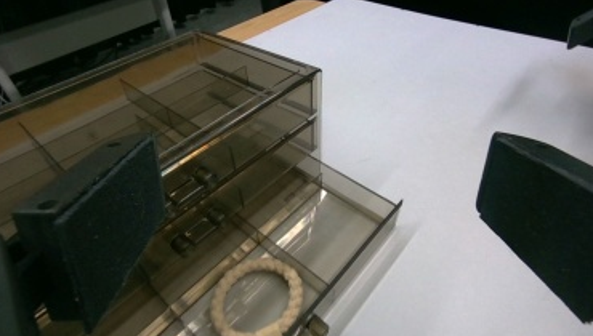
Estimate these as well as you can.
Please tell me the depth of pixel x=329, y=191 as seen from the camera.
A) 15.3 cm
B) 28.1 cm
B
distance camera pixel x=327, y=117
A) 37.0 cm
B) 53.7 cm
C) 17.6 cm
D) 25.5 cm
A
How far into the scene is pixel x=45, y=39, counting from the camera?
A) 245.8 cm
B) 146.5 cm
B
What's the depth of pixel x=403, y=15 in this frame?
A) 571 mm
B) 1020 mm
A
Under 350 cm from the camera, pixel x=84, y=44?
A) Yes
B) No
A
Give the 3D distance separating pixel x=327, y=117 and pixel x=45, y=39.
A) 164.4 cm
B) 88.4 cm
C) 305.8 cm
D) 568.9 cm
A
